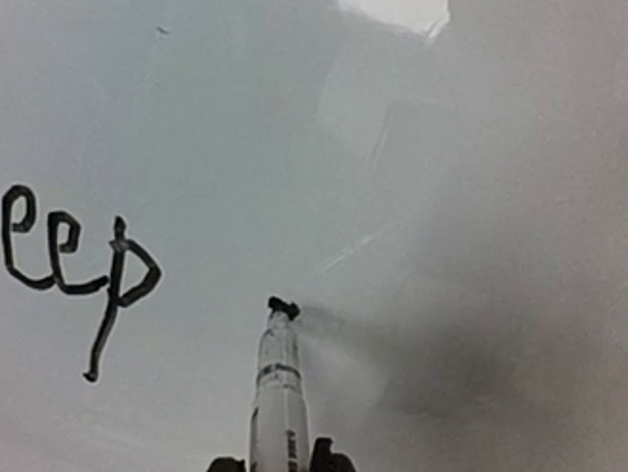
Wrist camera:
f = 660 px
The marker at [275, 385] has a depth from the camera of 119 mm.
The distance from the camera to point [350, 150] is 128 mm.
The estimated depth of point [136, 465] from the camera is 183 mm.
In this image, the depth of point [69, 216] is roughly 154 mm.
